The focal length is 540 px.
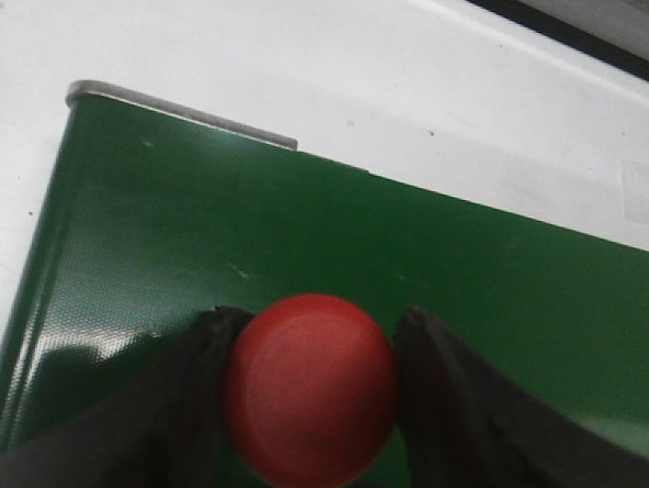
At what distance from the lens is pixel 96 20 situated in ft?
0.831

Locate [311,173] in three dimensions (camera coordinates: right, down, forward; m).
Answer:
(-0.005, -0.027, 0.204)

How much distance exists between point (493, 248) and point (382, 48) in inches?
6.02

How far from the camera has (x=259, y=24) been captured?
0.290 meters

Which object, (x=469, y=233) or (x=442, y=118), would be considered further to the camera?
(x=442, y=118)

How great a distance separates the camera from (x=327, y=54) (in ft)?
0.996

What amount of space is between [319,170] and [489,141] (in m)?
0.174

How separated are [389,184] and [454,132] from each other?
13.1cm

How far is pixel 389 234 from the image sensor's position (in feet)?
0.697

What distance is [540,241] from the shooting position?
24.3cm

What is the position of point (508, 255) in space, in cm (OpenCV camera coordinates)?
(8.0, 0.5, 23.5)

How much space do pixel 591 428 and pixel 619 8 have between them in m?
0.279

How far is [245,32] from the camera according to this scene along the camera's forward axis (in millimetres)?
285

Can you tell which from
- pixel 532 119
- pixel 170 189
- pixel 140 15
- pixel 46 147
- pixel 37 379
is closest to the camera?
pixel 37 379

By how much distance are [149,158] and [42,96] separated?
3.74 inches

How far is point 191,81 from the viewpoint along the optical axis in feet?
0.875

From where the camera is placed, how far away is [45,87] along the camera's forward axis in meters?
0.238

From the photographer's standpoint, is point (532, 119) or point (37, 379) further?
point (532, 119)

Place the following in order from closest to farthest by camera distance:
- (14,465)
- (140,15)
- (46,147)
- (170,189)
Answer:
1. (14,465)
2. (170,189)
3. (46,147)
4. (140,15)

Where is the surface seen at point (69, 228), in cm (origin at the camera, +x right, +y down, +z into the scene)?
(-7.9, -0.5, 16.6)

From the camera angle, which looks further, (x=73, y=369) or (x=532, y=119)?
(x=532, y=119)

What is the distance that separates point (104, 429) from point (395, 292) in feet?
0.483

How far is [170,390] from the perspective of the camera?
0.275 ft
